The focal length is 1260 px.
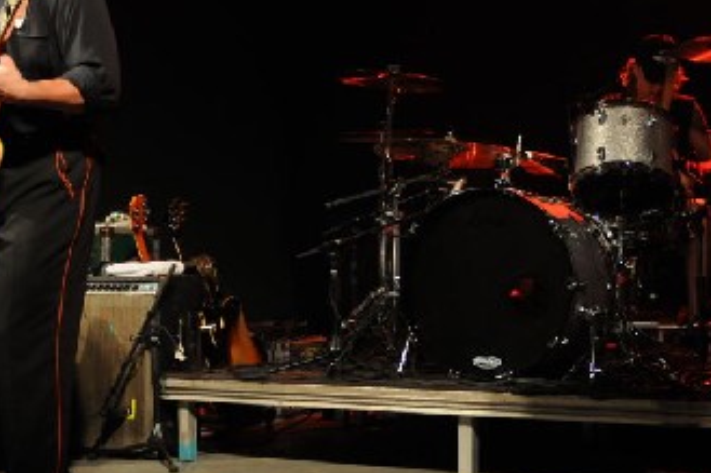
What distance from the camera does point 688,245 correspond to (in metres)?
7.73

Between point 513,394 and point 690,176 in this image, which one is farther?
point 690,176

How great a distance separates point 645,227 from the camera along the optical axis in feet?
22.9

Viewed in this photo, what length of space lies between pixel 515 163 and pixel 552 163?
1279 millimetres

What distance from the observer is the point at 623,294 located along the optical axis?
257 inches

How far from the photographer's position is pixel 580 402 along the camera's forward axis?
208 inches

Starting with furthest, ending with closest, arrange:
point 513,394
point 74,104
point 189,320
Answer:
point 189,320
point 513,394
point 74,104

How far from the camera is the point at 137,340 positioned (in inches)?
243

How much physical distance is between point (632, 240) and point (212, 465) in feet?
8.46

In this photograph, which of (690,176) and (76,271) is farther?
(690,176)

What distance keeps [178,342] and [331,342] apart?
103cm

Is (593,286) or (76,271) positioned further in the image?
(593,286)

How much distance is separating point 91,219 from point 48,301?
296 millimetres

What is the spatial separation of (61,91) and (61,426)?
1.06 meters

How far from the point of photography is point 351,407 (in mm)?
5825

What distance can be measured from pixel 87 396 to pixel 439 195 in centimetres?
239

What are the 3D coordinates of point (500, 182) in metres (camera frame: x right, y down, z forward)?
(0.78, -0.29, 6.80)

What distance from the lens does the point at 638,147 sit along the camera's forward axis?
6.37 metres

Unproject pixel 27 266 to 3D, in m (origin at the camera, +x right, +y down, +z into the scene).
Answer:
(-1.01, 0.09, 3.97)

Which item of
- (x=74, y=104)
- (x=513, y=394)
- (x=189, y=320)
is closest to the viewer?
(x=74, y=104)

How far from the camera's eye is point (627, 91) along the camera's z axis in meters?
7.93

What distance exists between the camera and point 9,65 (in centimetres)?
382

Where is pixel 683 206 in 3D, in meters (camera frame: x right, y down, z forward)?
(1.89, -0.17, 7.20)
